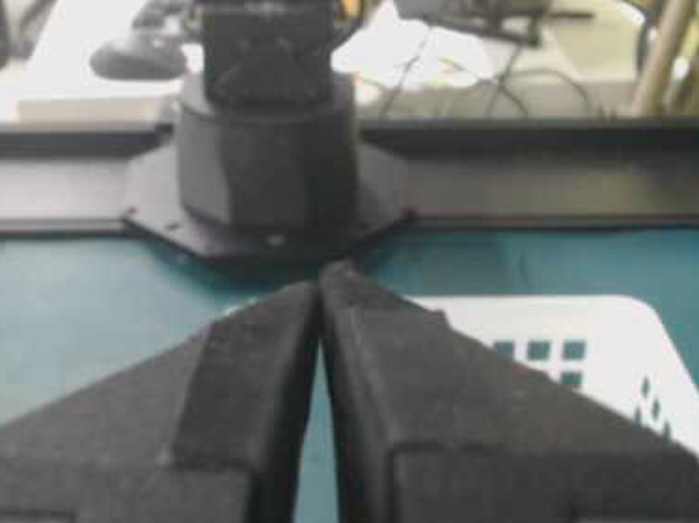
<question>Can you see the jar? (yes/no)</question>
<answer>no</answer>
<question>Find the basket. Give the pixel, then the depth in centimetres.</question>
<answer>(612, 360), 56 centimetres</answer>
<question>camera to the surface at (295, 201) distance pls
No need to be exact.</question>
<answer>73 centimetres</answer>
